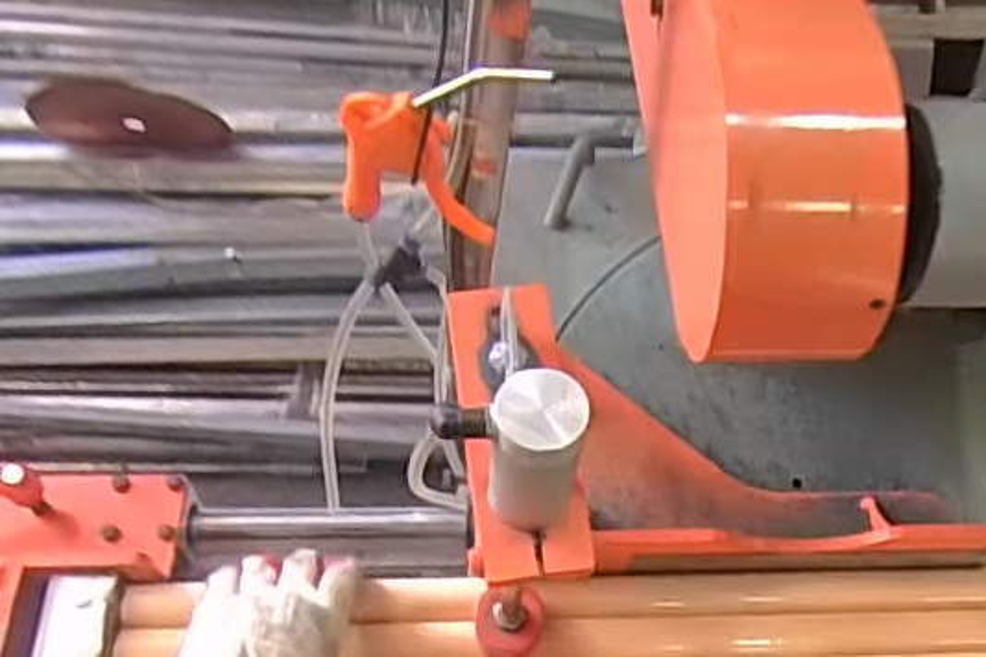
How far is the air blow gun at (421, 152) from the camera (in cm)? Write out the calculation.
Edge pixels: (344, 212), (554, 72)
Real size ≈ 13.1 cm
Size in pixels = √((554 - 344)² + (212 - 72)²) = 252 px
Focal length ≈ 1040 px
Depth = focal length · real size / size in pixels = 1040 · 13.1 / 252 = 54.1 cm
